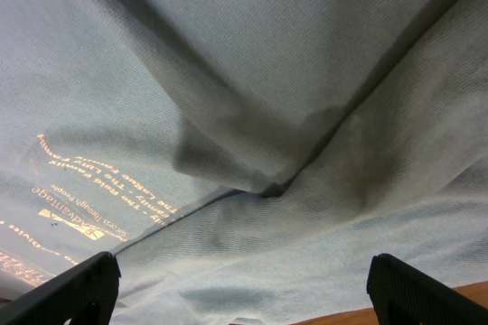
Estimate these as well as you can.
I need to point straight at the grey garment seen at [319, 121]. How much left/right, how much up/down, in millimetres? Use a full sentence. Aiming the tool tip at the grey garment without moving forward requires 29 mm to the right and 38 mm up.
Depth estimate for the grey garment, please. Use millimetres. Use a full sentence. As far as I can tell, the grey garment is 113 mm from the camera.
